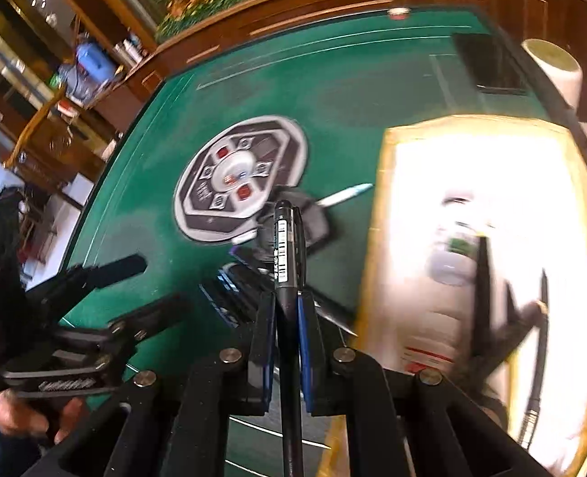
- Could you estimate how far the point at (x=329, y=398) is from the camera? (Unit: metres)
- 0.068 metres
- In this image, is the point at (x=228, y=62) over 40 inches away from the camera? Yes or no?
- No
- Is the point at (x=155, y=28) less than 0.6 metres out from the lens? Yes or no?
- No
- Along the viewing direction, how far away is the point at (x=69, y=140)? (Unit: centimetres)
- 87.7 centimetres
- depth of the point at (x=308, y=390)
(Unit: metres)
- 0.071 metres
